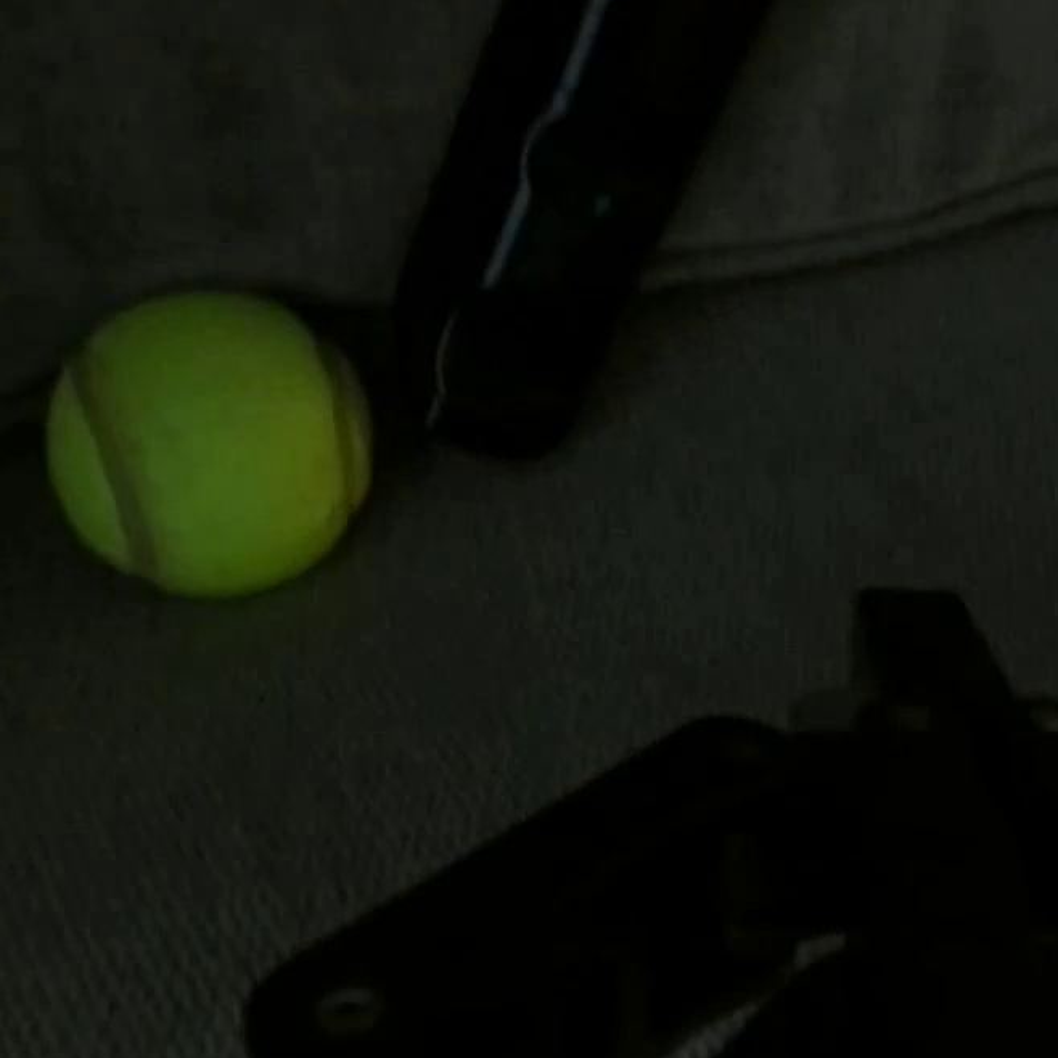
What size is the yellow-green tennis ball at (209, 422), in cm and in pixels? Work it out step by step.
Actual size ≈ 6.1 cm
Edge pixels: (209, 291), (209, 598)
Size in the image = 598 - 291 = 307 px
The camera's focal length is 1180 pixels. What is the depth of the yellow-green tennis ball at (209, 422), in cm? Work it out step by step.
Depth = focal length × actual size / size in the image = 1180 × 6.1 / 307 = 23.4 cm
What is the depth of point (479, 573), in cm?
25.1
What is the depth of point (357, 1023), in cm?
8.4
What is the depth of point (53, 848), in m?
0.214
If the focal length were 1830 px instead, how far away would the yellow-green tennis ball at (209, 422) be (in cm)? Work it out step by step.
Depth = focal length × actual size / size in the image = 1830 × 6.1 / 307 = 36.4 cm
